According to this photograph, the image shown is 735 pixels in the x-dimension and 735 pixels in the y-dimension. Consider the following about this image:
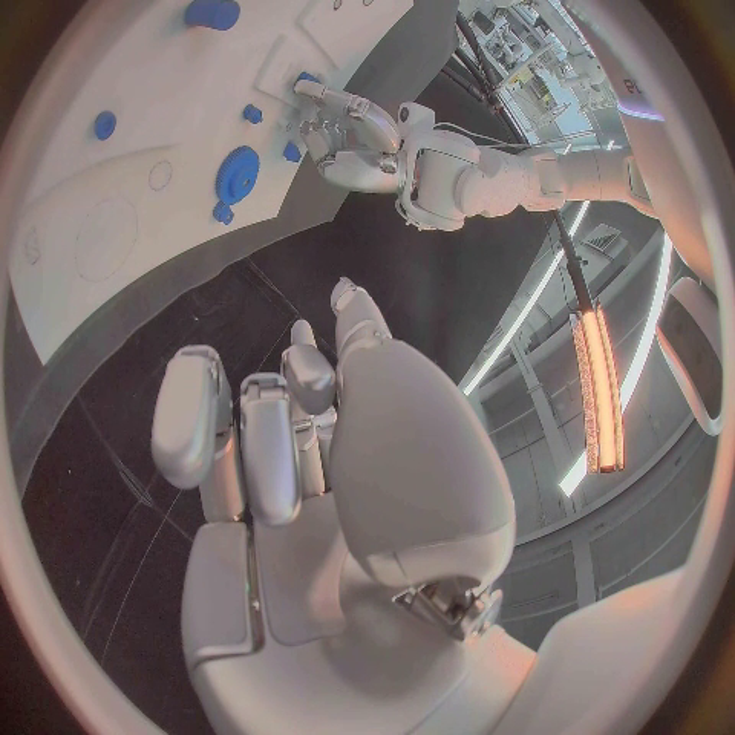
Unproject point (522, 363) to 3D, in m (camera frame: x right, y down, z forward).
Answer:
(2.155, -0.032, 2.262)

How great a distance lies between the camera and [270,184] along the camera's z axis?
0.856ft

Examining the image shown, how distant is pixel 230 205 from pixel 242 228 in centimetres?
6.6

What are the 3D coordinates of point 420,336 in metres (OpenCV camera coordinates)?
(0.356, -0.146, 1.204)

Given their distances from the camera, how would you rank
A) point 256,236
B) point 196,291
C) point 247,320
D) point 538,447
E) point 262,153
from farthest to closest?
point 538,447, point 247,320, point 196,291, point 256,236, point 262,153

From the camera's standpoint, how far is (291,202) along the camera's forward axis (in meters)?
0.37

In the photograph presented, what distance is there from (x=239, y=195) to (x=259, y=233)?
0.16m

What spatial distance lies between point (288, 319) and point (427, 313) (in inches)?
30.62

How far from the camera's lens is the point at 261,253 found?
2.337 ft

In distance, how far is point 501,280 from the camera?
112.4 centimetres

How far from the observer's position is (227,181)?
0.545 feet

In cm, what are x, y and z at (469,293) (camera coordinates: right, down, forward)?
(66.5, -36.0, 113.9)

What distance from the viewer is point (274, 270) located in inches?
29.58

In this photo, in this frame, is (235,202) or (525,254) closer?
(235,202)

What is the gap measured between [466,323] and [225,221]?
132.4cm

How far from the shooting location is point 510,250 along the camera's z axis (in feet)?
3.45

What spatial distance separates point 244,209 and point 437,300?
1089mm

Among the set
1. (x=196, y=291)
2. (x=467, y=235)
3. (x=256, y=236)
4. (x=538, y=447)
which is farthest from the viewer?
(x=538, y=447)

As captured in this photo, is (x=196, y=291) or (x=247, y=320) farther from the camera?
(x=247, y=320)

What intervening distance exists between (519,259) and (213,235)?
1595 mm

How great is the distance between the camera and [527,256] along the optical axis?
108.0 centimetres

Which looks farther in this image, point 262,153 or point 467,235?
point 467,235

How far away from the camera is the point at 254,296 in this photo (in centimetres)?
71.4
